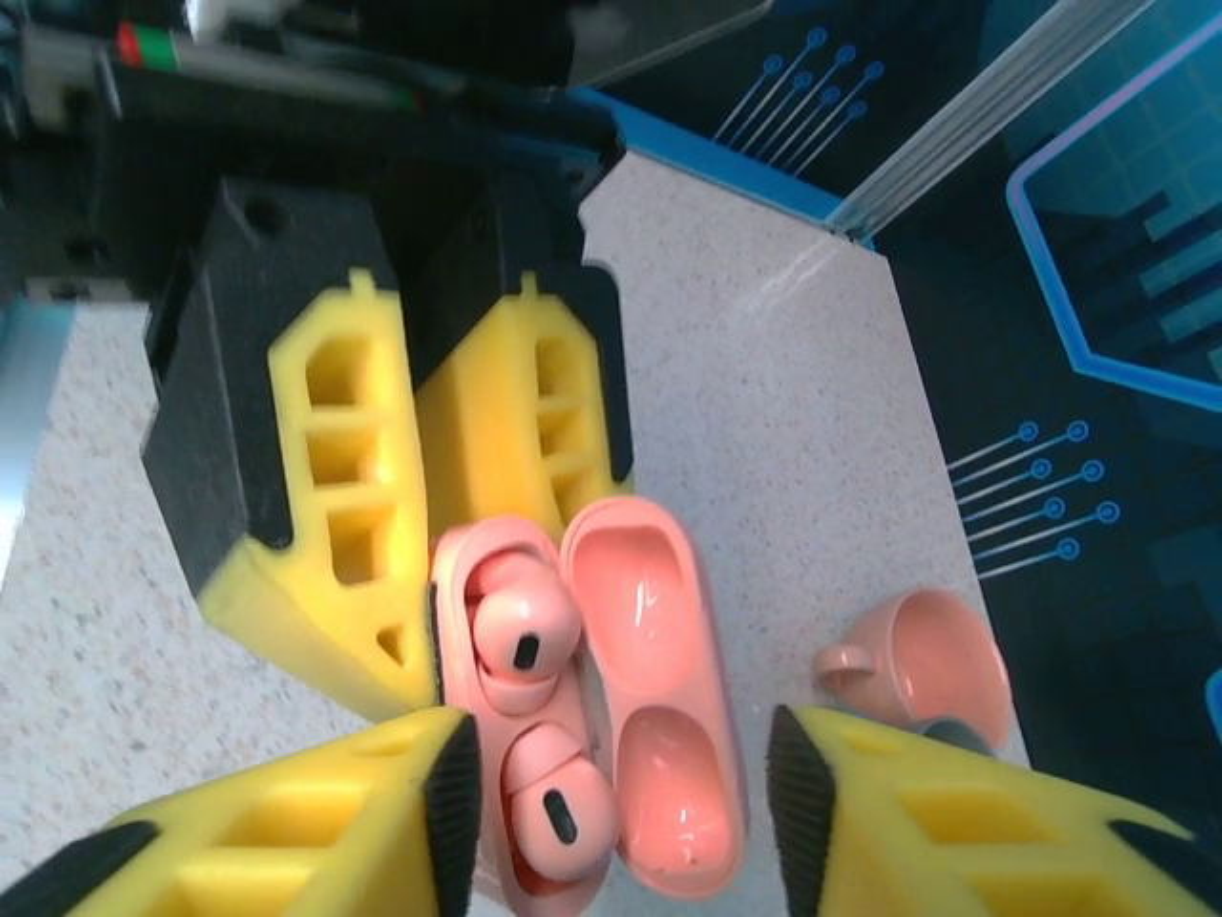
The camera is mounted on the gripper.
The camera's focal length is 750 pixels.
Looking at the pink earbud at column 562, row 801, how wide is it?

My estimate is 1.4 cm.

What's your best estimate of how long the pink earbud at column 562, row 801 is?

Around 2.0 cm, longest side.

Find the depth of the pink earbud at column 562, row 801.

Estimated at 9.8 cm.

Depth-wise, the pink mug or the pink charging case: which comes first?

The pink charging case is closest.

